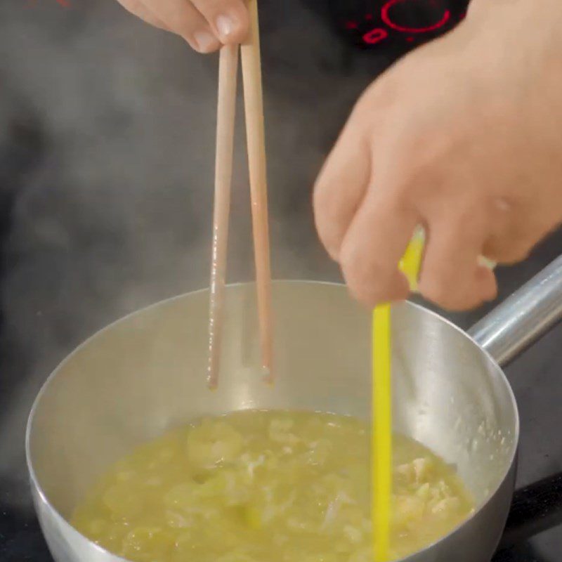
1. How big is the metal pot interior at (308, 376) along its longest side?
close to 202 millimeters
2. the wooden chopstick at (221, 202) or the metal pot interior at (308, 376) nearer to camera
Closer: the wooden chopstick
